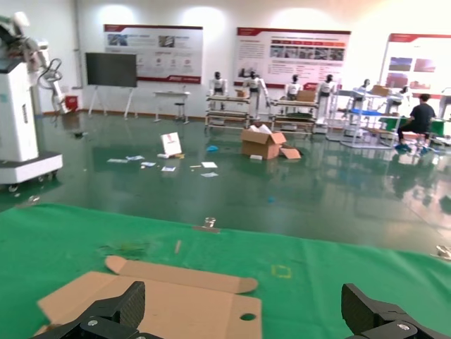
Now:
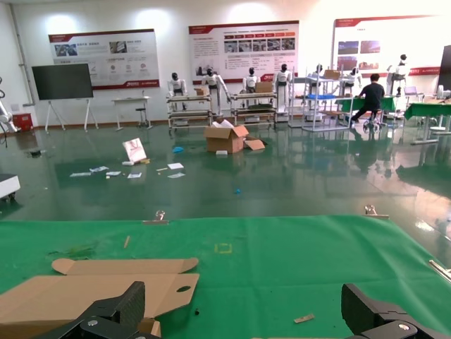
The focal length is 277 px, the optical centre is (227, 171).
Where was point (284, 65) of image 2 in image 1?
[330, 75]
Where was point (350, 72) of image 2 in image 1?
[400, 90]
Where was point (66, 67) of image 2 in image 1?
[116, 56]
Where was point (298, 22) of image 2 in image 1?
[350, 33]
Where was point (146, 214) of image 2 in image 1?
[176, 209]
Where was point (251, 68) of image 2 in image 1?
[295, 76]
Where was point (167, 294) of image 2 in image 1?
[230, 320]
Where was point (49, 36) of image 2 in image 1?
[104, 25]
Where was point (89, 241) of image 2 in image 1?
[139, 239]
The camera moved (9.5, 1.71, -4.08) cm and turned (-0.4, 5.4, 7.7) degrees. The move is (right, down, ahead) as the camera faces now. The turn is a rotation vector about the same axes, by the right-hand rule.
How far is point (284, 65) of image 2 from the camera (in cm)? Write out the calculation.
In image 1: (330, 75)
Lens distortion: small
Corrected for the turn = (330, 75) rotated by (0.4, -5.4, -7.7) degrees = (288, 65)
Parallax in x = 288 - 284 = 4 px, too small to triangulate
Estimated depth ≈ 669.3 cm
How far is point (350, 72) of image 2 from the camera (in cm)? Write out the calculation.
In image 1: (400, 90)
Lens distortion: small
Corrected for the turn = (400, 90) rotated by (0.4, -5.4, -7.7) degrees = (354, 72)
Parallax in x = 354 - 350 = 4 px, too small to triangulate
Estimated depth ≈ 664.2 cm
